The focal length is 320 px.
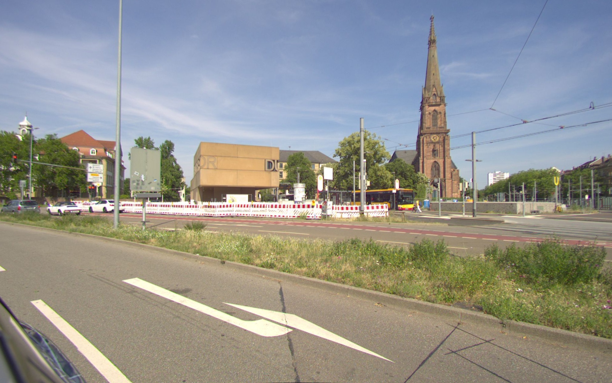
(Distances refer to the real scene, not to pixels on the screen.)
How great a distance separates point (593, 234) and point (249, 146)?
30.6 meters

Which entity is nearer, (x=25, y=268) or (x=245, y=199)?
(x=25, y=268)

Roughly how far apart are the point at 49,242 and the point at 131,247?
14.0ft

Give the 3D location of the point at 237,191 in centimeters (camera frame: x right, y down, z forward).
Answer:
(-795, 19, 3981)

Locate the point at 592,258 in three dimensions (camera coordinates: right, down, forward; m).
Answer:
(4.13, 0.94, 4.51)

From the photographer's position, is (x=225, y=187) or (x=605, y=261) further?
(x=225, y=187)

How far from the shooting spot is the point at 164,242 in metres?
9.22

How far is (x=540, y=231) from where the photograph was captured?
1577 centimetres

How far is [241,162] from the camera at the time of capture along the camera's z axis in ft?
120

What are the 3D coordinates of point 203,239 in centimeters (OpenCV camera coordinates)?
(-318, 154, 1036)

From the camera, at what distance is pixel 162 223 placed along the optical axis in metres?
21.5

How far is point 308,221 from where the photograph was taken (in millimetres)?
20692

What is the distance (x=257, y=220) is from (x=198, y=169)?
1775 centimetres

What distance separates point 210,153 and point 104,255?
28.3 m

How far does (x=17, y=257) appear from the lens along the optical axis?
8.11m

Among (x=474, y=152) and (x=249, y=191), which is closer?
(x=474, y=152)

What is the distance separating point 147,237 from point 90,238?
2942 millimetres

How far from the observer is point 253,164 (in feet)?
122

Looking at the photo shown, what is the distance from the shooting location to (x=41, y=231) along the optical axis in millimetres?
15140

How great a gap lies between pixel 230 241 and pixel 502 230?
47.2ft

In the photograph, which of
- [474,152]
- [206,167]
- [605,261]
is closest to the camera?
[605,261]

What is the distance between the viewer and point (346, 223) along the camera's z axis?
1910 centimetres

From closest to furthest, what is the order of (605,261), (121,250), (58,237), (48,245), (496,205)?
(605,261) < (121,250) < (48,245) < (58,237) < (496,205)
